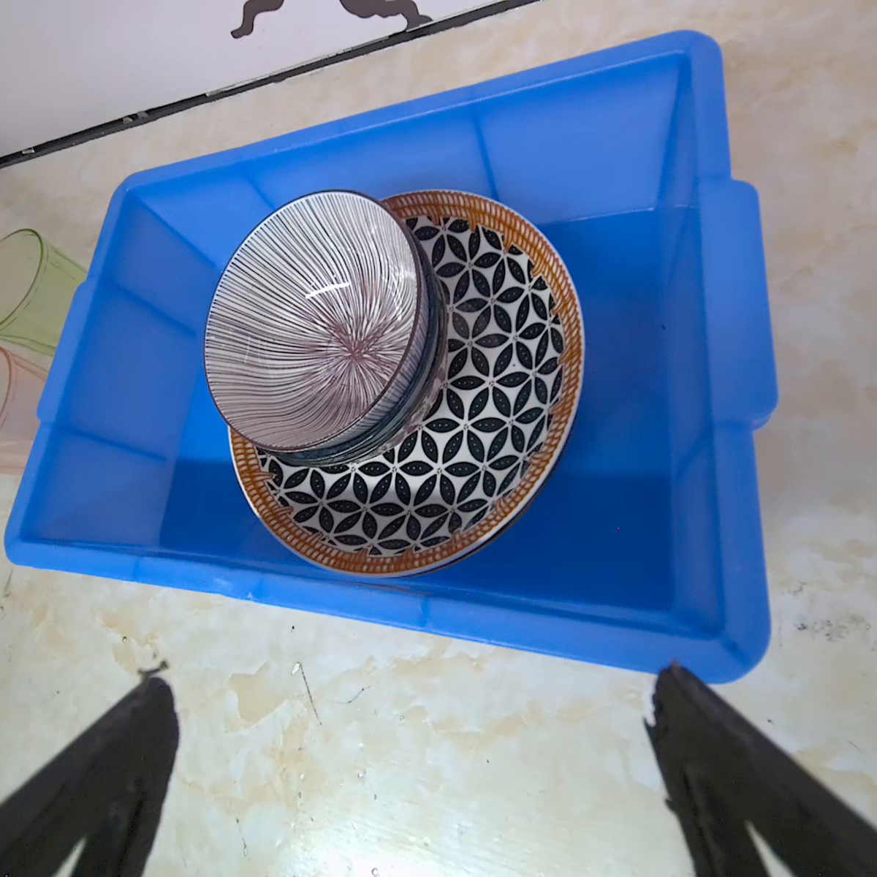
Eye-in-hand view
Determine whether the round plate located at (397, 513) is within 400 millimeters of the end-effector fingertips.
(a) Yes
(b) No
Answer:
(a)
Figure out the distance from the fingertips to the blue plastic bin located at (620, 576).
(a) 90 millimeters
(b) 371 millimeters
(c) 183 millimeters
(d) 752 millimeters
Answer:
(c)
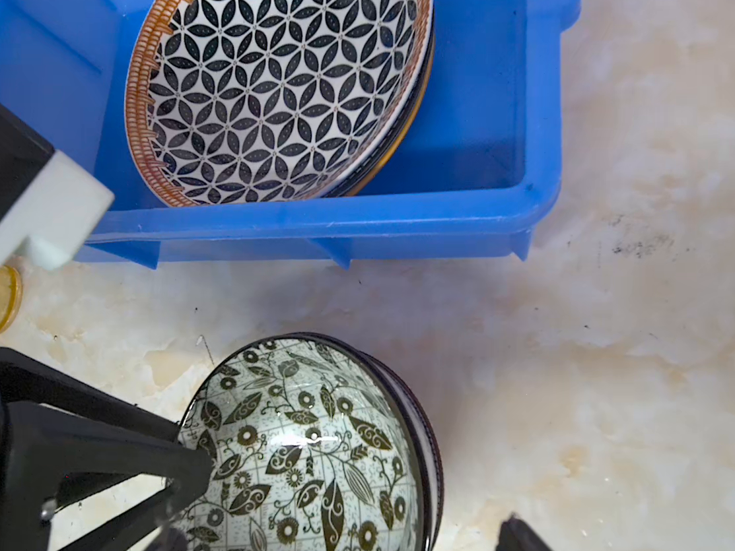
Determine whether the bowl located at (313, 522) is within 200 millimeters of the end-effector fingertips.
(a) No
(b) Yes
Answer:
(b)
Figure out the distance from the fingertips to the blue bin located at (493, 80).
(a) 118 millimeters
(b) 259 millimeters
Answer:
(b)
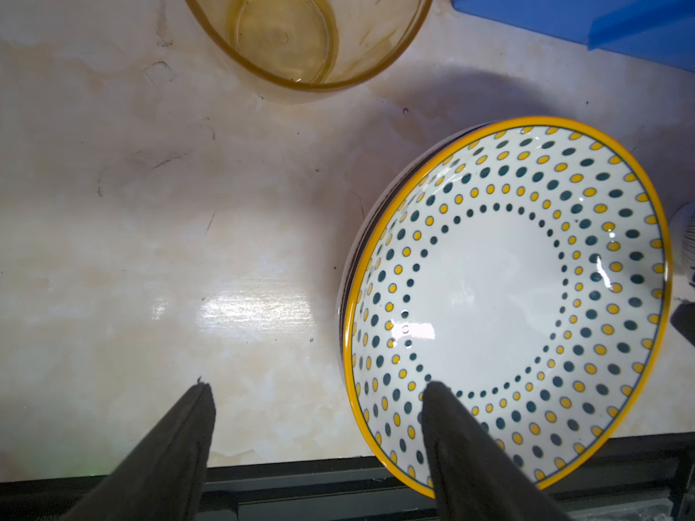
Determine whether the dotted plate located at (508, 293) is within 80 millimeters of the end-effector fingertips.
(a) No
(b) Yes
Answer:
(a)
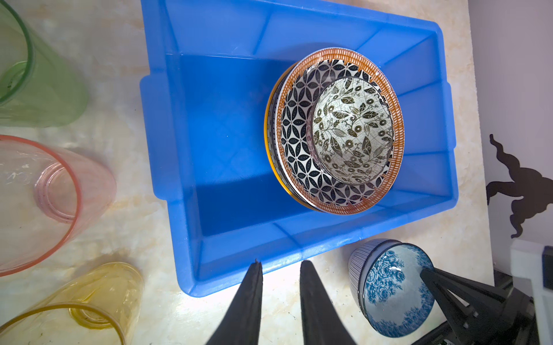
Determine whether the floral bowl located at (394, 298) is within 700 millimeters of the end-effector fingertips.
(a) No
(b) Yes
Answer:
(b)
